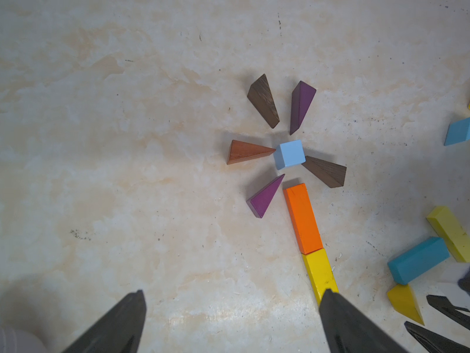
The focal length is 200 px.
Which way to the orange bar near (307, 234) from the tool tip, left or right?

Right

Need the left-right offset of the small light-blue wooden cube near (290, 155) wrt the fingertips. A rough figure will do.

Right: 3 in

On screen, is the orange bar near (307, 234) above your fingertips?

Yes

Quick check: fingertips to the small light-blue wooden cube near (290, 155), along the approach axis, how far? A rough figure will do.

7 in

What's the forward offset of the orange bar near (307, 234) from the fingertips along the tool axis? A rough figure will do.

6 in

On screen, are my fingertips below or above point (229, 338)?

Above

